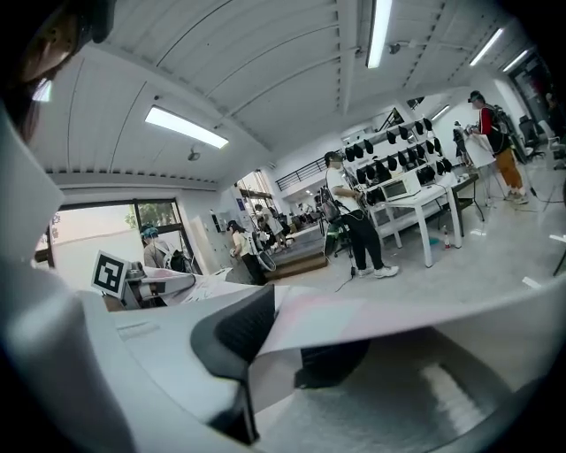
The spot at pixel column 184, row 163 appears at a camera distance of 2169 mm.
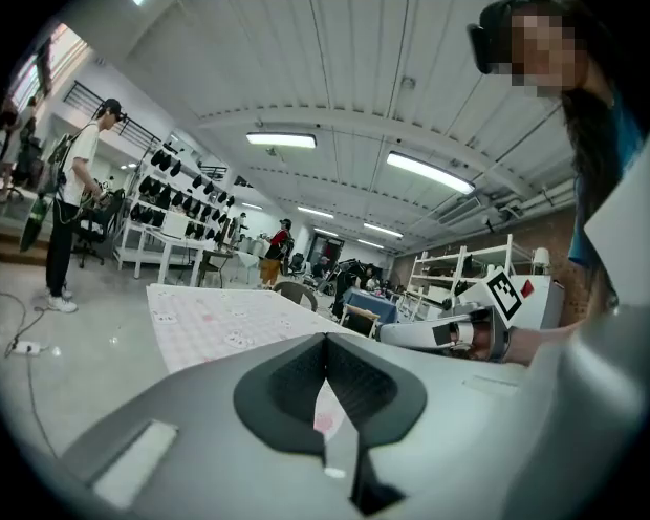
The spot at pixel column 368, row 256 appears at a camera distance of 5032 mm.
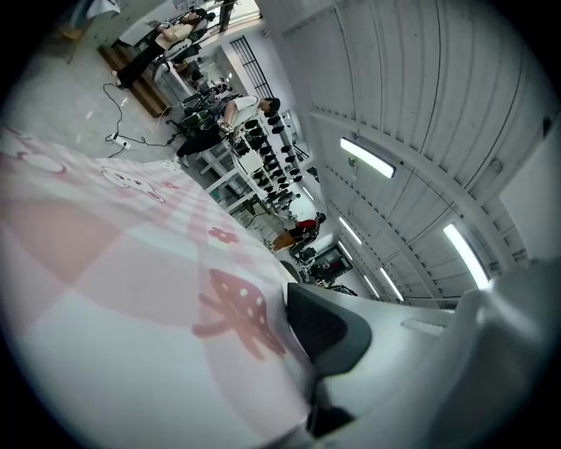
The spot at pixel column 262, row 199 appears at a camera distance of 2494 mm.
